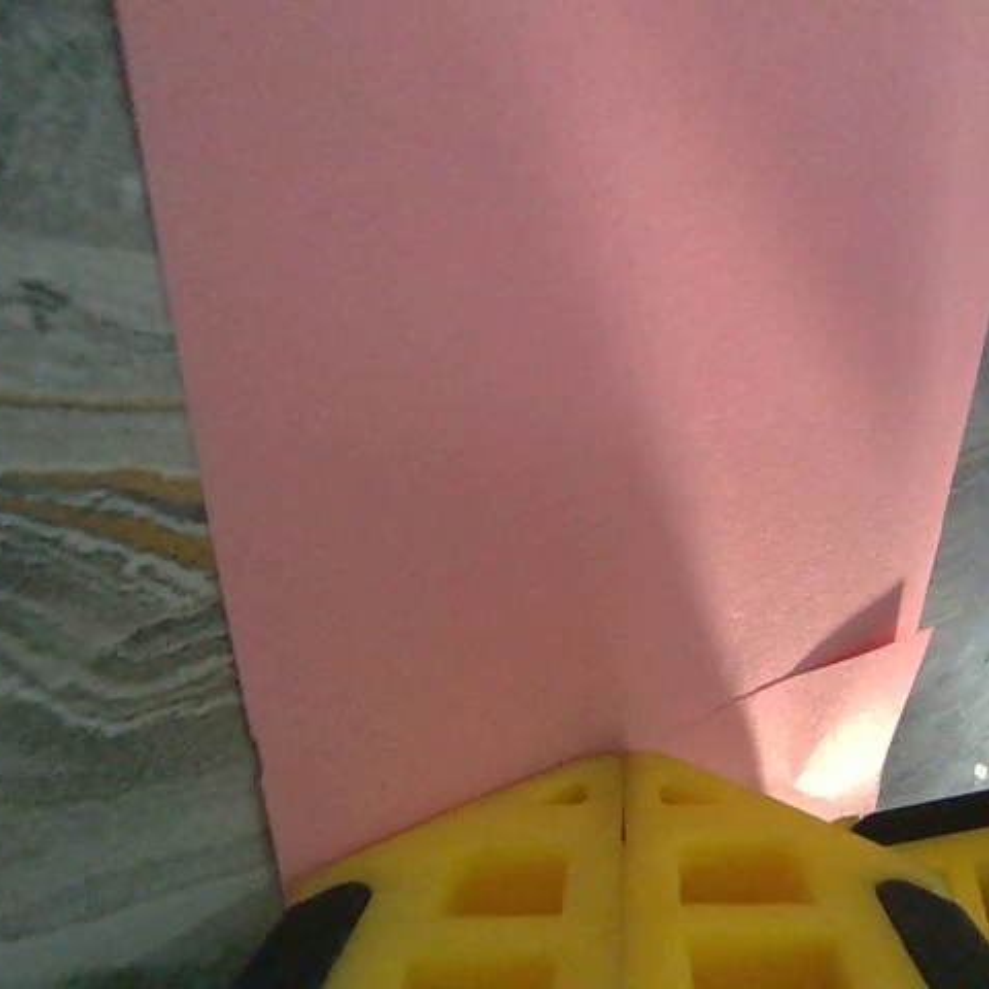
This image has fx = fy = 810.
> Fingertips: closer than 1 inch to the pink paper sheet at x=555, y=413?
No.
